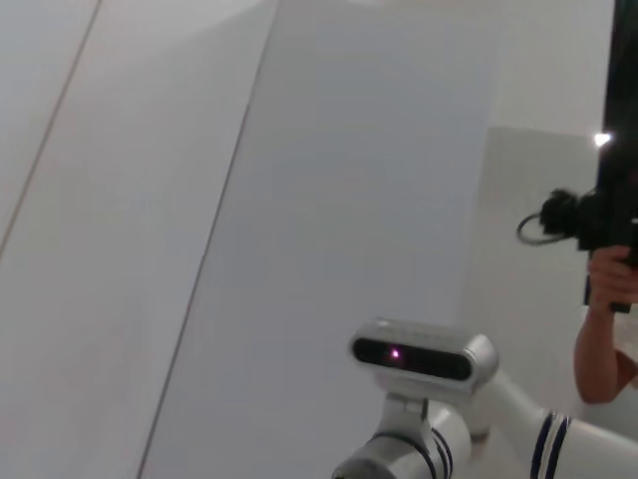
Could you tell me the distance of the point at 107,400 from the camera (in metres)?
0.714

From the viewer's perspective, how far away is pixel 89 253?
63.0 centimetres

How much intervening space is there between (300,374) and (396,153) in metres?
0.365

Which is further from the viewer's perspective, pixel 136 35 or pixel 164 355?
pixel 164 355

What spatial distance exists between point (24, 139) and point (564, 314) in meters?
1.479

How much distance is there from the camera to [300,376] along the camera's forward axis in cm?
84.3

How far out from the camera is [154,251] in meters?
0.758

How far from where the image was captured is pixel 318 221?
0.911m

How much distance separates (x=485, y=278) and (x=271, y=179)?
0.955m

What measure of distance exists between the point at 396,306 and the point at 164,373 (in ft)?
1.103

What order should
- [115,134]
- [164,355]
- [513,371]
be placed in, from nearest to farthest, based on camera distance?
[115,134] < [164,355] < [513,371]

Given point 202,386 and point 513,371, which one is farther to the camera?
point 513,371

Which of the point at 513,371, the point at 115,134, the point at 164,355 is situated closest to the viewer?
the point at 115,134

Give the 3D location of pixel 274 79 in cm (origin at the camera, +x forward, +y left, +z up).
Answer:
(99.4, 6.1, 26.6)

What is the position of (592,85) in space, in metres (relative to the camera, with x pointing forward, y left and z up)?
(1.843, -0.842, 0.472)

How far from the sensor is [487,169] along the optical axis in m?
1.803

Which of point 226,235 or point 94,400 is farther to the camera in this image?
point 226,235

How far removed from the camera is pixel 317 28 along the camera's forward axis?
1020 millimetres

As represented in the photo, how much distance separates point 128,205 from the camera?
68.5 centimetres

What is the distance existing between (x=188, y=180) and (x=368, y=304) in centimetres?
30.5

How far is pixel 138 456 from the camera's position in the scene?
31.89 inches

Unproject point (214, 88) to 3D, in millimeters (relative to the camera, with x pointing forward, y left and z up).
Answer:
(858, 137, 217)

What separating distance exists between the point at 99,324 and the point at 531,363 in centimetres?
126.2
